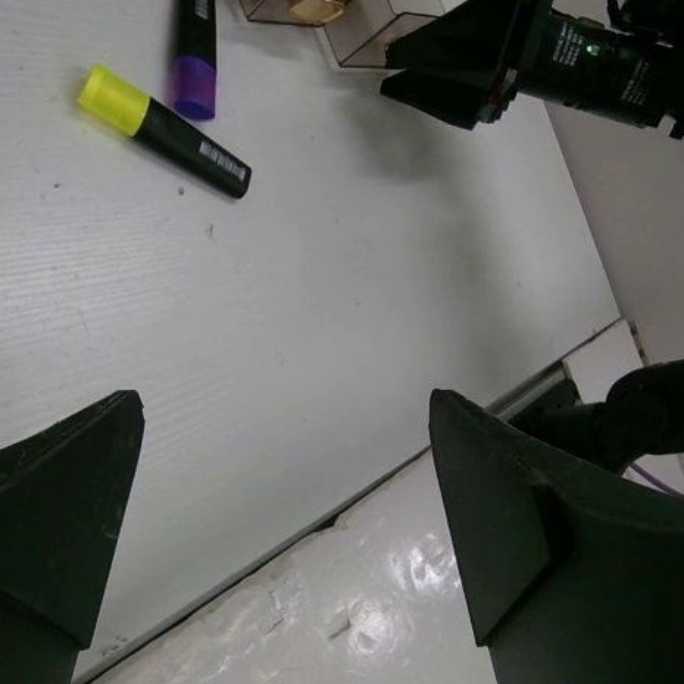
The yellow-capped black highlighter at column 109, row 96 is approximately 0.9 inches in width.
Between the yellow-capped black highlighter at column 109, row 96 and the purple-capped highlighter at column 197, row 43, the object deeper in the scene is the purple-capped highlighter.
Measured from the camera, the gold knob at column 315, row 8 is 15.5 inches away.
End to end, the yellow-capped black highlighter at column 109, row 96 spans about 4.0 inches.
